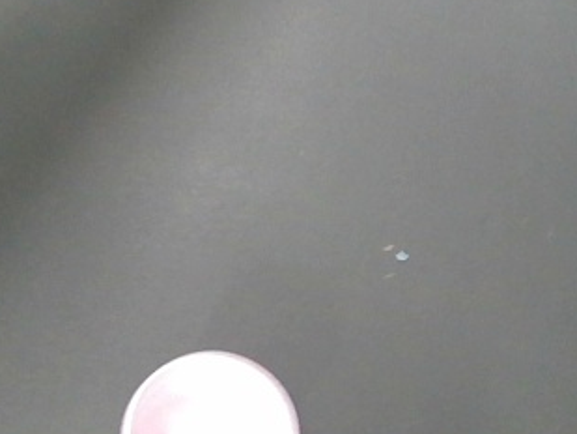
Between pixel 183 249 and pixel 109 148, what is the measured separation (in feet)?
0.303

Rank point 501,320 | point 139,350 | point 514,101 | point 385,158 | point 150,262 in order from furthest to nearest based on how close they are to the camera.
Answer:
point 514,101 > point 385,158 > point 501,320 > point 150,262 > point 139,350

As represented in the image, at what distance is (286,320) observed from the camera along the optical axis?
448 mm

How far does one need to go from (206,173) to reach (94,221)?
0.084 metres

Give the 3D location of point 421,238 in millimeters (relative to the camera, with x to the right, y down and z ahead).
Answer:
(93, 15, 507)

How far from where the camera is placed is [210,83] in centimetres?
54.5

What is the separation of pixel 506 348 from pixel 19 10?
0.428 metres

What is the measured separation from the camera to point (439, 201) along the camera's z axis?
1.743 ft

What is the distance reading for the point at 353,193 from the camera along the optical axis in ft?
1.693

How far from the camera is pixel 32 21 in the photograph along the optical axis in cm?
54.2

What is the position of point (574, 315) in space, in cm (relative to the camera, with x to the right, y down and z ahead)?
(19.9, 6.8, 49.9)

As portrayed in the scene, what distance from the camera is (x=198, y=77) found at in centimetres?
54.5

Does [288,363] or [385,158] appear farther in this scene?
[385,158]

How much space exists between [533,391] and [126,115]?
0.330 metres

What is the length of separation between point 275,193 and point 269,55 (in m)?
0.136

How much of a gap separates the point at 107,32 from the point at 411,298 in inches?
11.86

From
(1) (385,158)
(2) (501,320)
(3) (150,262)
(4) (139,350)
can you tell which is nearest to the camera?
(4) (139,350)

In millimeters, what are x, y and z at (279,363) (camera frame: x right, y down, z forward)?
(-5, 87, 431)

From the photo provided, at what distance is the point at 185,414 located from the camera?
35.8 cm

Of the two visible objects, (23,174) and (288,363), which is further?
(23,174)

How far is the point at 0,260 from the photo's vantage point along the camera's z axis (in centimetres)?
42.8

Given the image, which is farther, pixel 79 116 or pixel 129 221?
pixel 79 116

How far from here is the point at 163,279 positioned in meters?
0.444
